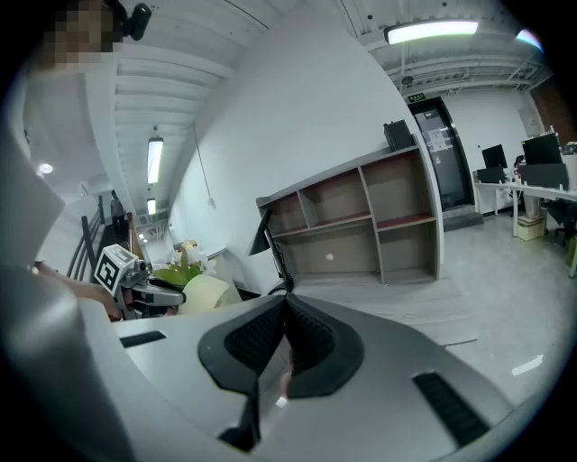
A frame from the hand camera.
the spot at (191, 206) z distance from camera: 2.1 m
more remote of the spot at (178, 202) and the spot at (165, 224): the spot at (165, 224)
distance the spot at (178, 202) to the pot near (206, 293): 3.6 m
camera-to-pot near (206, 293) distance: 0.2 m
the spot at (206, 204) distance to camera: 1.7 m
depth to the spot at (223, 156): 1.2 m
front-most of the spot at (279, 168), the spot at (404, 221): the spot at (404, 221)
